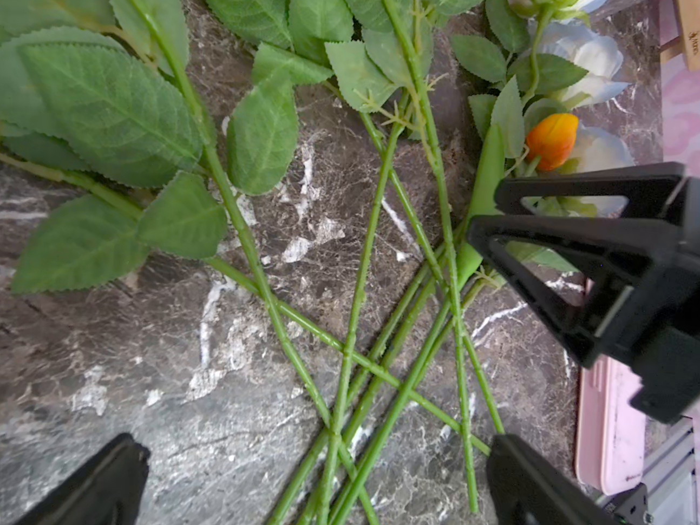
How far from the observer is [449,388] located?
0.278m

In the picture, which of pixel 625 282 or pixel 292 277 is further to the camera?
pixel 292 277

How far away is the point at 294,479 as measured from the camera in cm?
19.7

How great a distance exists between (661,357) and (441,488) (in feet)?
0.581

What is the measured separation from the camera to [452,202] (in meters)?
0.279

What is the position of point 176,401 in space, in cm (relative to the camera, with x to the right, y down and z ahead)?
(-8.0, 6.0, 16.3)

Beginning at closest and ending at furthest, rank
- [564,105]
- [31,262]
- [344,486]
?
[31,262] < [344,486] < [564,105]

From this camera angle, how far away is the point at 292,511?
201mm

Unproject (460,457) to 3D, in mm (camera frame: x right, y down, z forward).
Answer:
(80, 136, 287)

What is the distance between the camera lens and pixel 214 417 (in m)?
0.174

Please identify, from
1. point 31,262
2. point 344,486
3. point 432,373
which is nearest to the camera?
point 31,262

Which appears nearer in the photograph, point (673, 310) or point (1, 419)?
point (1, 419)

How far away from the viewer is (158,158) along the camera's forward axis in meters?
0.135

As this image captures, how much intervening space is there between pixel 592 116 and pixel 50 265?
1.642ft

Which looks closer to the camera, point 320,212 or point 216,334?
point 216,334

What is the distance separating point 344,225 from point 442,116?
12.0cm

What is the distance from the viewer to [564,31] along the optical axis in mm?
290

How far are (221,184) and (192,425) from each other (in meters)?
0.106

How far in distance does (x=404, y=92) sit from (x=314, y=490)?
0.727ft

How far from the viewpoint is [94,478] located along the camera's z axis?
72 mm

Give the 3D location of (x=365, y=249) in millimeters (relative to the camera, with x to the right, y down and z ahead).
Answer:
(7, -7, 208)

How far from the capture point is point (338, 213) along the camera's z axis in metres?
0.216

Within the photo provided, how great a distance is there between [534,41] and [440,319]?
217 mm
